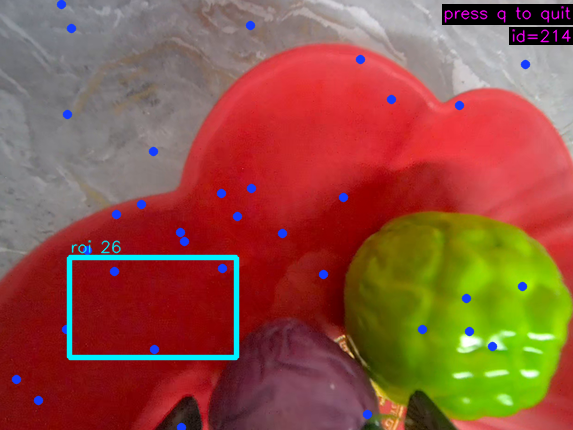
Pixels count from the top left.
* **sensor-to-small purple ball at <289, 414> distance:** 8 centimetres
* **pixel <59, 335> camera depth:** 7 centimetres
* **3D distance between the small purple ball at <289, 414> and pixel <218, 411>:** 2 centimetres
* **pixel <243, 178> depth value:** 9 centimetres
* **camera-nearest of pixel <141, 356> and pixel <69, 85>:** pixel <141, 356>
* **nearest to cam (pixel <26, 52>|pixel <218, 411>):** pixel <218, 411>
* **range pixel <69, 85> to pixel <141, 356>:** 9 centimetres
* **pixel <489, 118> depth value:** 11 centimetres
